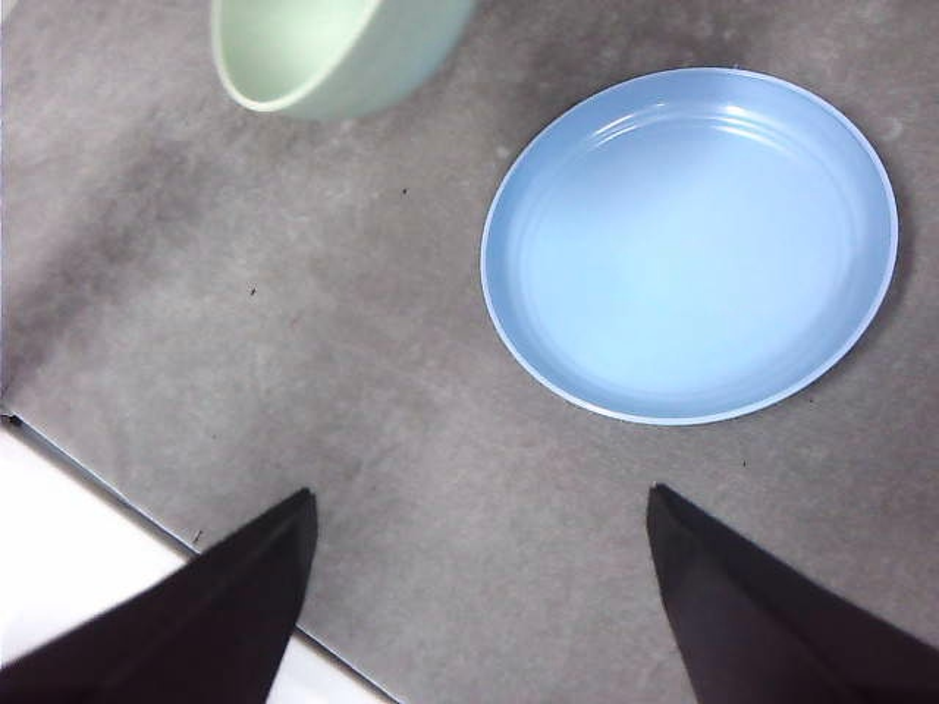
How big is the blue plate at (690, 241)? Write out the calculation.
True span ≈ 19.8 cm
Opposite edges: (483, 246), (895, 246)
Apparent span = 895 − 483 = 412 px
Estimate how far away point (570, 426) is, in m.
0.34
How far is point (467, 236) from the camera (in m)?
0.41
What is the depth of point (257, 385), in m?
0.42
